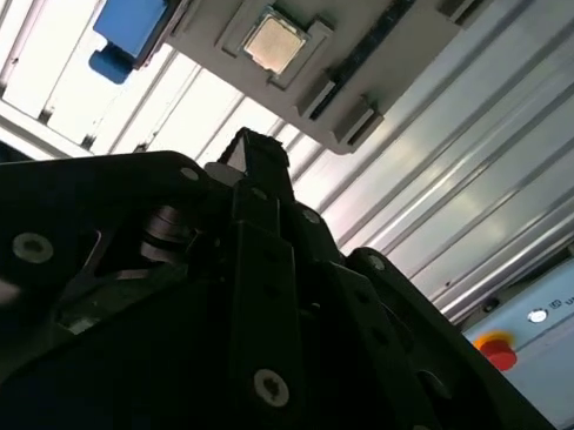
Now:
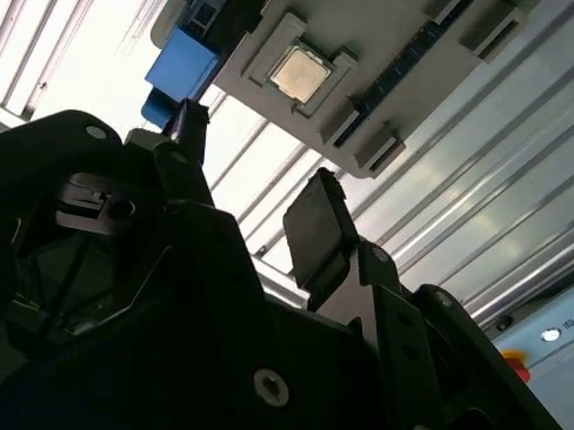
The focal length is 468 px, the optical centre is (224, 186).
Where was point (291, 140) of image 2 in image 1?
[268, 115]
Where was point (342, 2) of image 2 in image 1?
out of view
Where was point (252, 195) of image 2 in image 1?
hidden
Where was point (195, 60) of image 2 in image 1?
[145, 8]
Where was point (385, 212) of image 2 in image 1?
[367, 190]
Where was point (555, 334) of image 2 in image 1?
[542, 315]
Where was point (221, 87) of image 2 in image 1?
[195, 59]
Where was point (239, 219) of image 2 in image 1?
hidden
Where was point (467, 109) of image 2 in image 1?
[448, 81]
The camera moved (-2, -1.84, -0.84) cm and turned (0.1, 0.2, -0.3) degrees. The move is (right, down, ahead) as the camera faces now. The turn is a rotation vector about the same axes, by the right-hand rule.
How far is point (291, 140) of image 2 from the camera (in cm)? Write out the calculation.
Same point in image 1: (268, 115)
Lens distortion: small
Without the rotation = (268, 115) rotated by (-0.1, -0.2, 0.3) degrees = (267, 116)
Parallax in x = 267 - 291 = -24 px
Pixels from centre = 267 - 224 = 43 px
Depth = (focal length · move right - pixels from centre · move ahead) / parallax = (468 · (-2) - 43 · (-0.84)) / (-24) = (-936 - (-36.12)) / (-24) = -899.88 / (-24) = 37.5 cm
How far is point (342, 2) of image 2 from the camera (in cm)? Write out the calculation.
Same point in image 1: out of view, so can't triangulate
Estimated depth ≈ 31.5 cm
